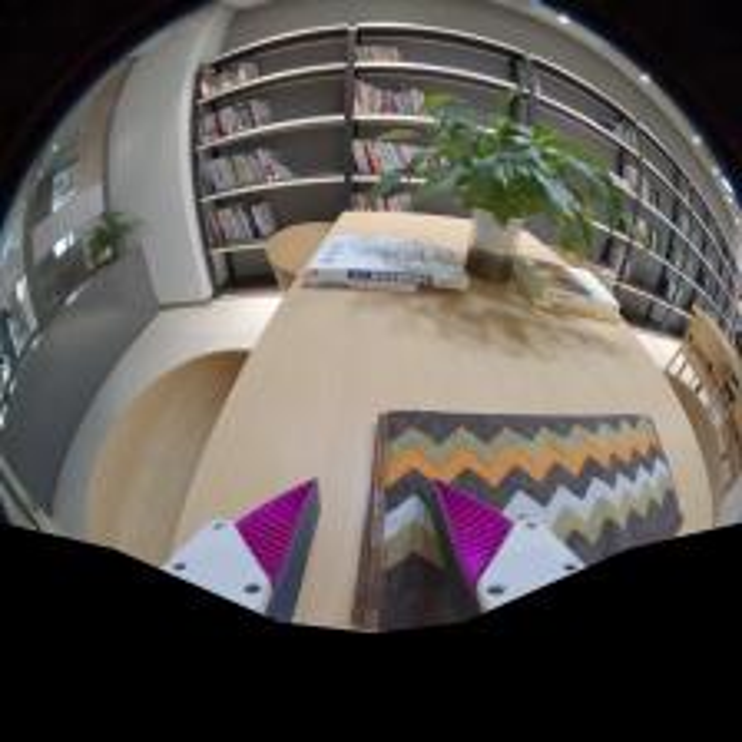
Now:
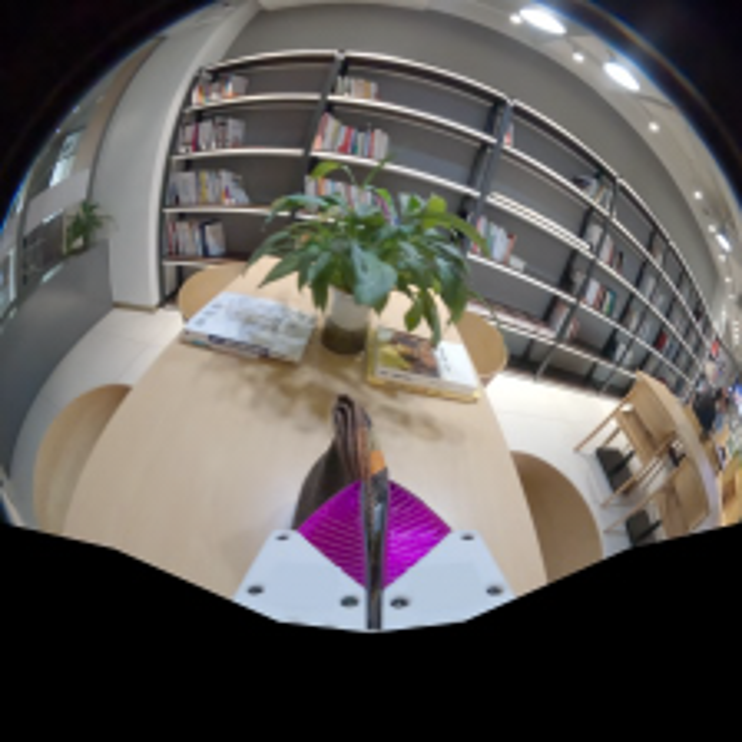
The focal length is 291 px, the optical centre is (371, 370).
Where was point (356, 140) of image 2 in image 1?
[393, 101]
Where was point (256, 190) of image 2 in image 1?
[299, 164]
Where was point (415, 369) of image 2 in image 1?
[572, 290]
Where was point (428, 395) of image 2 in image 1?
[586, 316]
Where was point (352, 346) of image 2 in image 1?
[501, 274]
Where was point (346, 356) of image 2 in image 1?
[499, 284]
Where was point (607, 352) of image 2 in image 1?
[661, 291]
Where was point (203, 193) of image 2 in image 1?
[241, 176]
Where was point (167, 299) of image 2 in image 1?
[220, 290]
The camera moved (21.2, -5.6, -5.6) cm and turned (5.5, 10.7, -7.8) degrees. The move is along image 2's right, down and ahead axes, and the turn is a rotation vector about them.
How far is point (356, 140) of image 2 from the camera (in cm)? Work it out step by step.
Same point in image 1: (393, 101)
Lens distortion: too large to triangulate
Depth: about 134.5 cm
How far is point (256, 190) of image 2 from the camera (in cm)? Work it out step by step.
Same point in image 1: (299, 164)
Lens distortion: too large to triangulate
Depth: about 164.0 cm
